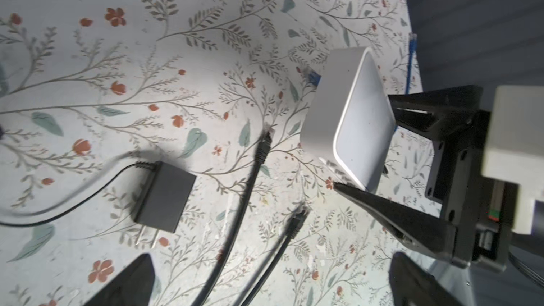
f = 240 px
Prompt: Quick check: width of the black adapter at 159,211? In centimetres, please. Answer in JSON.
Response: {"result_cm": 3.3}

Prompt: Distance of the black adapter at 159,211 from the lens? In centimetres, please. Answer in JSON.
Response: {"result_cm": 19.8}

